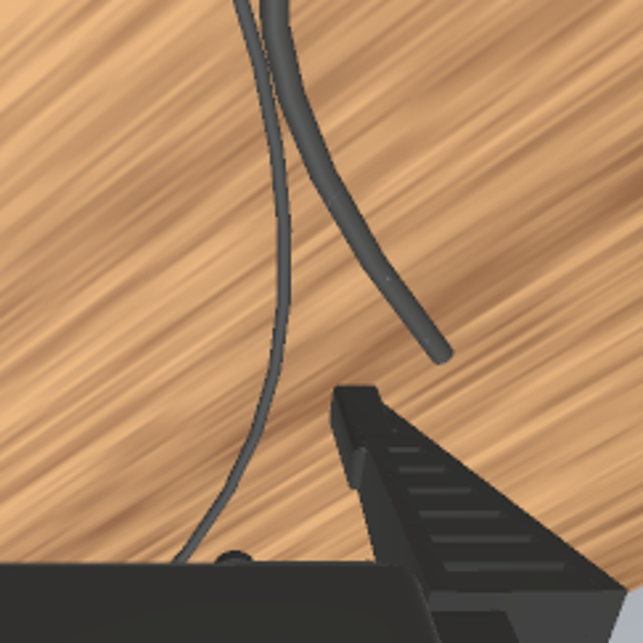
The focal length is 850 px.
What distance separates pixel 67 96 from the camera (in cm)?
16.7

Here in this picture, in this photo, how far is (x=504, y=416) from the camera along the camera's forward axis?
0.238 metres

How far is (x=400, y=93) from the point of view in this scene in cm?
18.2

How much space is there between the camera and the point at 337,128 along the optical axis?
0.601 feet

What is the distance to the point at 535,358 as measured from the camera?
0.229 m
